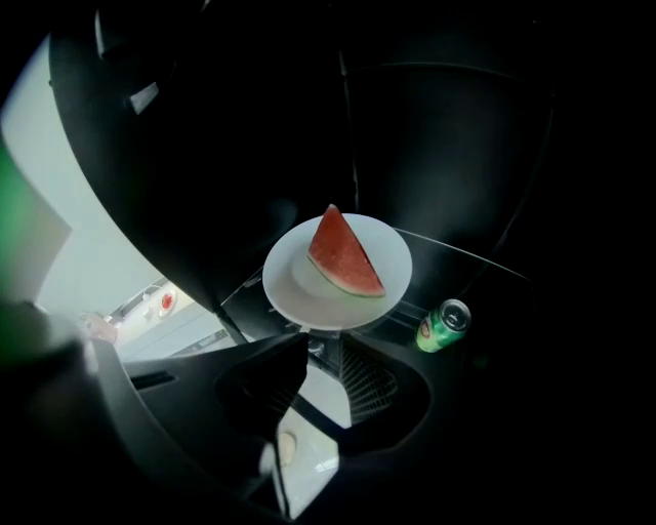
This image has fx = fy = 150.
Say the depth of the spot at pixel (299, 309).
128 millimetres.
Say the depth of the spot at pixel (338, 264).
120 millimetres.
Say the depth of the spot at pixel (292, 246).
173 millimetres.
Say the depth of the spot at pixel (286, 279).
151 millimetres.
